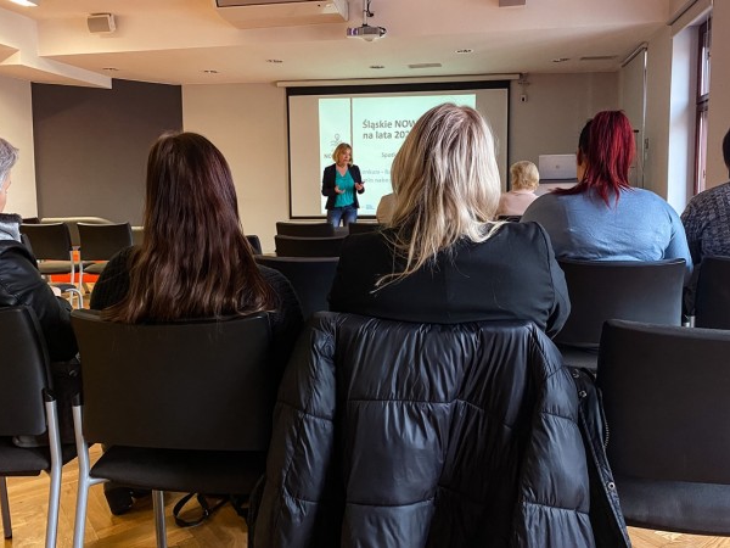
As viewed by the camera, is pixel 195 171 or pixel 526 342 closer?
pixel 526 342

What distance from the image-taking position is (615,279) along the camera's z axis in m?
1.85

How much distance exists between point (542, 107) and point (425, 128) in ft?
27.5

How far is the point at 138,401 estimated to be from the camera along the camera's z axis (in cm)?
130

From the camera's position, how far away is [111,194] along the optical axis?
357 inches

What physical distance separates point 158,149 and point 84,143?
8.28m

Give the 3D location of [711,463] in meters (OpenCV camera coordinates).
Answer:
(0.59, 0.32, 1.10)

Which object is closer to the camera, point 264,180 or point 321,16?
point 321,16

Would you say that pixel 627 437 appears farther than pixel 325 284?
No

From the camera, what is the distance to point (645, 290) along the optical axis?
1.86m

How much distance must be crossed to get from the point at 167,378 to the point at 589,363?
4.12 feet

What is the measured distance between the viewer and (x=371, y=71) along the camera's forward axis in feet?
28.1

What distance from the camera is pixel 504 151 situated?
30.0 ft

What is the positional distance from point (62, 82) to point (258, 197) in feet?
10.2

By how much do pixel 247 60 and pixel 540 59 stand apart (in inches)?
144

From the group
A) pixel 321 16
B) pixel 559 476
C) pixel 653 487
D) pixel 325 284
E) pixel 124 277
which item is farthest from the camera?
pixel 321 16

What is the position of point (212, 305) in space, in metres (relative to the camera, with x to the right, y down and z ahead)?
(-0.34, 0.07, 1.40)

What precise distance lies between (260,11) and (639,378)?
5.90m

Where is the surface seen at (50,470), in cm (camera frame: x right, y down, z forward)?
(-73, 46, 148)

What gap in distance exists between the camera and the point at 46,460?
1.48 metres

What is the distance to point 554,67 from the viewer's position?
856cm

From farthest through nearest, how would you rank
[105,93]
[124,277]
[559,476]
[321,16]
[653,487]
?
[105,93]
[321,16]
[124,277]
[653,487]
[559,476]

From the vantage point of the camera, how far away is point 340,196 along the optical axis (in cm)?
765
